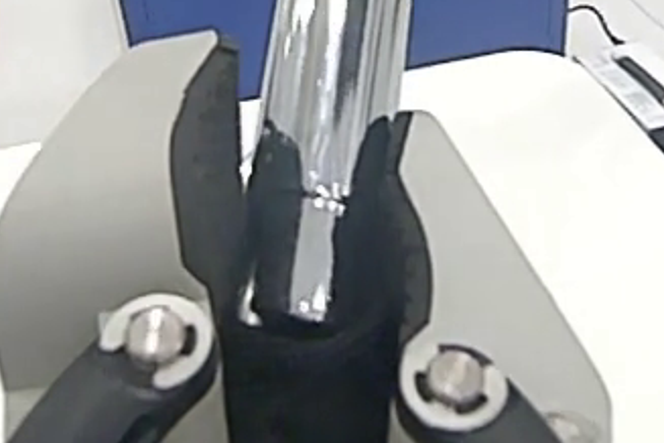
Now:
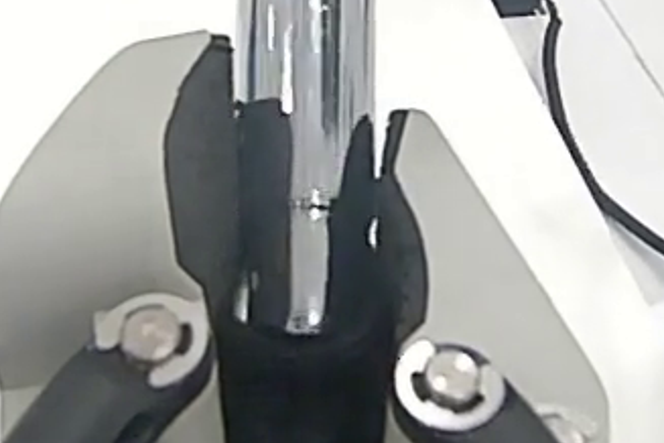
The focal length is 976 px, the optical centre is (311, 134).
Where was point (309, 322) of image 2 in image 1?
moved
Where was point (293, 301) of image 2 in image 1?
moved
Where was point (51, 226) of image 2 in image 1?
moved
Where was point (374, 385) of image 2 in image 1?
moved
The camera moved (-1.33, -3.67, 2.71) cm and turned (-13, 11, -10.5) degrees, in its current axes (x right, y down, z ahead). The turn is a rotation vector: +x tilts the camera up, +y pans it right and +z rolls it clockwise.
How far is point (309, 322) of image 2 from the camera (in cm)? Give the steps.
Same point in image 1: it moved, so can't triangulate
Estimated depth ≈ 11.0 cm
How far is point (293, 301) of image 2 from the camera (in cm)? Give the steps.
Same point in image 1: it moved, so can't triangulate
Estimated depth ≈ 11.1 cm
